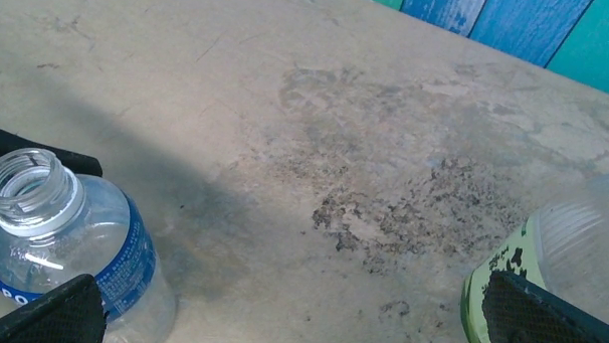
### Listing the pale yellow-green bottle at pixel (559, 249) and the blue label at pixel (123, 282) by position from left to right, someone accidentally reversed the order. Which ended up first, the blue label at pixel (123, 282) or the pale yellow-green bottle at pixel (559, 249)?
the pale yellow-green bottle

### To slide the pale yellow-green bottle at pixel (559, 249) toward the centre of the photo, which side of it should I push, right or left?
right

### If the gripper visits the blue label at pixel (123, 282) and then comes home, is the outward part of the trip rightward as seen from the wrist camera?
no

